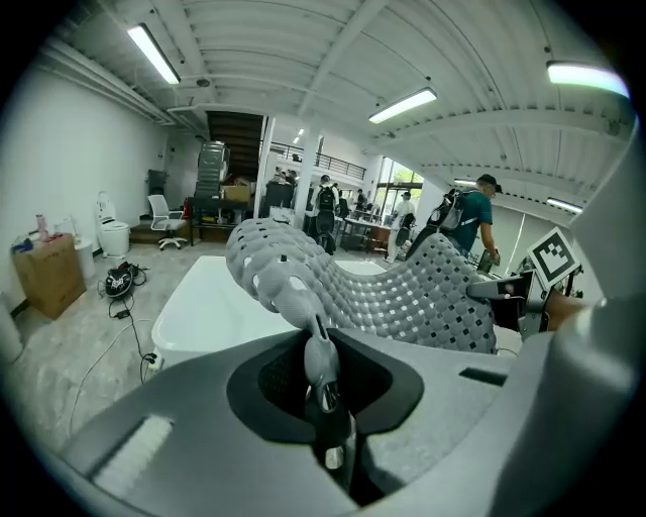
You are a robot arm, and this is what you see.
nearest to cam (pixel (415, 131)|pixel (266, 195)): Pixel (415, 131).
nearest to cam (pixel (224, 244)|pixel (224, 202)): Pixel (224, 202).
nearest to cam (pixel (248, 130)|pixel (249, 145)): Pixel (248, 130).
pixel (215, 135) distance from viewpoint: 2.5 meters.
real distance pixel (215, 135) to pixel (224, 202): 2.1 meters.
